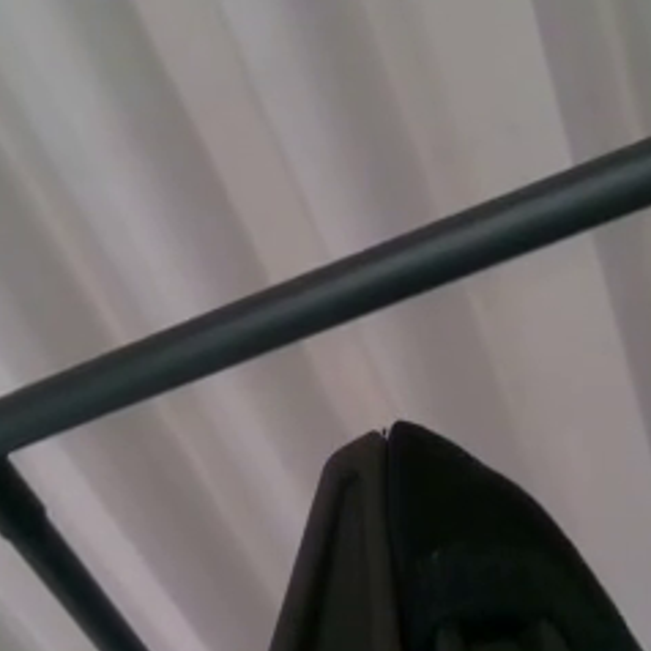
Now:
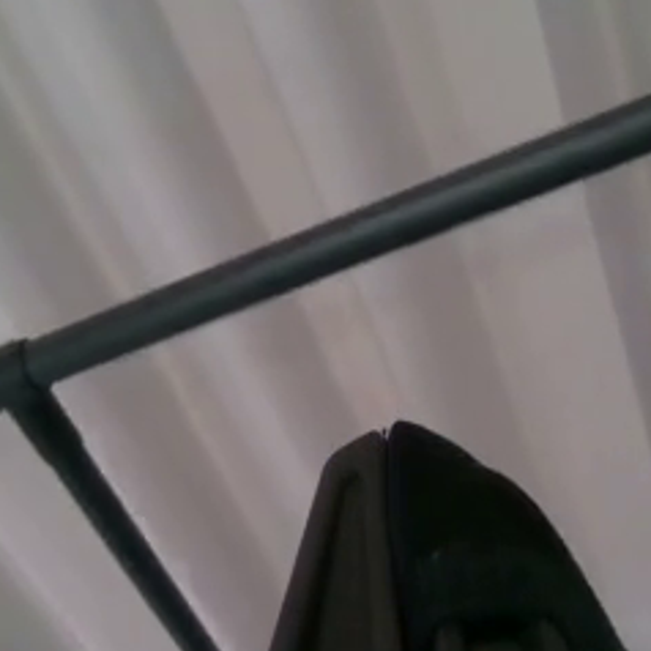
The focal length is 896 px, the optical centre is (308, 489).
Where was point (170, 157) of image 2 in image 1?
[150, 171]
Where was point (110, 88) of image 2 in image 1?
[84, 100]
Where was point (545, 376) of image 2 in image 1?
[547, 394]
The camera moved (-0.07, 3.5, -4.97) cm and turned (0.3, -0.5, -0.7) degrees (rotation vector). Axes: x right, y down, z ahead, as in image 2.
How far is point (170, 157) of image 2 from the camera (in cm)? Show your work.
Same point in image 1: (150, 171)
Lens distortion: small
Without the rotation = (150, 171) rotated by (-0.3, 0.5, 0.7) degrees = (162, 175)
Shift in y = 175 − 157 = 18 px
Pixels from centre = 175 − 489 = -314 px
Depth = (focal length × move down − pixels from centre × move ahead) / shift = (896 × 3.5 − (-314) × (-4.97)) / 18 = (3136 − 1560.58) / 18 = 1575.42 / 18 = 87.5 cm
